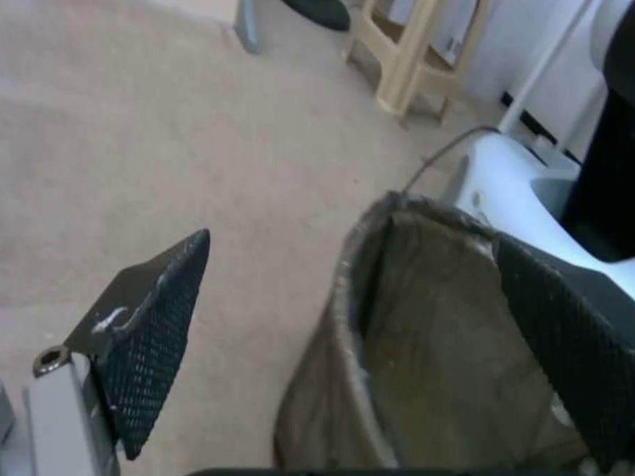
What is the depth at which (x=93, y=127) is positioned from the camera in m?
0.567

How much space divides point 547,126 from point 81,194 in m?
2.059

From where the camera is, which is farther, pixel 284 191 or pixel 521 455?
pixel 284 191

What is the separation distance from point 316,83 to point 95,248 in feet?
2.609

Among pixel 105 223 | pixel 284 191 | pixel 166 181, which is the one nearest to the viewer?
pixel 105 223

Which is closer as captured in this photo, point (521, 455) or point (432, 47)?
point (521, 455)

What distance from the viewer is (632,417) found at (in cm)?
7.2

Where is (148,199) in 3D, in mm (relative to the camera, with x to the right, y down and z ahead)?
(-264, -45, 527)

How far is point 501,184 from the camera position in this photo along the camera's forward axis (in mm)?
598

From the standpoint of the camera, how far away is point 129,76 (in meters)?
0.694

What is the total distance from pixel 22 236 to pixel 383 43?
1074mm

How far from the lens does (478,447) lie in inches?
13.31

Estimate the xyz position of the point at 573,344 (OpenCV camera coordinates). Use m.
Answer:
(0.063, 0.020, 0.085)

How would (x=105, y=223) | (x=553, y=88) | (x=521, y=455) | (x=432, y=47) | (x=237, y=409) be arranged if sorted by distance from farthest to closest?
(x=553, y=88), (x=432, y=47), (x=105, y=223), (x=237, y=409), (x=521, y=455)

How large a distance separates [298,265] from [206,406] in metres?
0.245

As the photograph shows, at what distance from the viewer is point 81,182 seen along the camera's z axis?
0.491 metres

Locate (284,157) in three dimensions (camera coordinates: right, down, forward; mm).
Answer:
(-72, -133, 756)

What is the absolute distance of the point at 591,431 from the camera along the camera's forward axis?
3.16 inches

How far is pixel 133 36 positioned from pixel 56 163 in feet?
1.352

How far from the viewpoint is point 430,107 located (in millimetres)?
1431

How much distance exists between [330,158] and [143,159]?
424 millimetres

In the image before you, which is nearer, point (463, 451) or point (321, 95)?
point (463, 451)

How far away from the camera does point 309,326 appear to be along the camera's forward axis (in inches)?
20.59
